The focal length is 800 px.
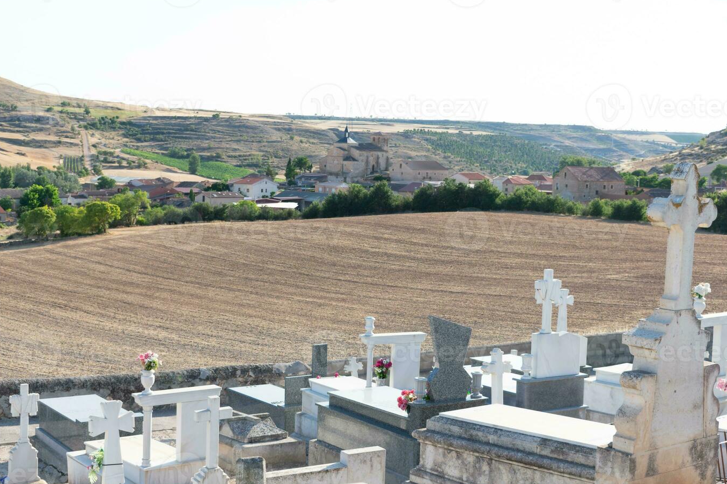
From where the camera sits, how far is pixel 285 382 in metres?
13.0

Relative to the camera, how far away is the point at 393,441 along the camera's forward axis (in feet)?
31.7

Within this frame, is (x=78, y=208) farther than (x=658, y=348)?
Yes

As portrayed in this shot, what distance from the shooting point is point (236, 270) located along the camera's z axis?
4010cm

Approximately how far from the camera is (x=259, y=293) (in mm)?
34943

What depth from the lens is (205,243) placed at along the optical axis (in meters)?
47.3

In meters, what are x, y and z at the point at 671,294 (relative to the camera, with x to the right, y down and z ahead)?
(2.43, 0.41, 6.29)

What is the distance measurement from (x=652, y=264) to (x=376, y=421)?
102 feet

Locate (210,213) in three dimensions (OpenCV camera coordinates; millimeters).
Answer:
(-11317, -2135, 58854)

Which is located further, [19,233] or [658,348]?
[19,233]

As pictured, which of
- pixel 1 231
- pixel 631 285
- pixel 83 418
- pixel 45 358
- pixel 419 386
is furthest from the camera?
pixel 1 231

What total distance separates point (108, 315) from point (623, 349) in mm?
20394

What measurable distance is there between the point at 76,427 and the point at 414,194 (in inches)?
1983

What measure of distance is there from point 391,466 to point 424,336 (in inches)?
153

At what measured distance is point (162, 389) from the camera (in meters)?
14.0

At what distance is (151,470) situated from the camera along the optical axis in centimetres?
947

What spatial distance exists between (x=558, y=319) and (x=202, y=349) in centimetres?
1358

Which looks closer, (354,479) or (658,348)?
(658,348)

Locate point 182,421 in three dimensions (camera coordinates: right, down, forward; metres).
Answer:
(-2.23, 2.20, 9.79)

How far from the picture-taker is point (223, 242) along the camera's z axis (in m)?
47.3

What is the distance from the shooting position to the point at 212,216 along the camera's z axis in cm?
5879

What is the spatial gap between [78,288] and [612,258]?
25.7 metres

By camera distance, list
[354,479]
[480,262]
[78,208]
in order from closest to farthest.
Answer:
1. [354,479]
2. [480,262]
3. [78,208]
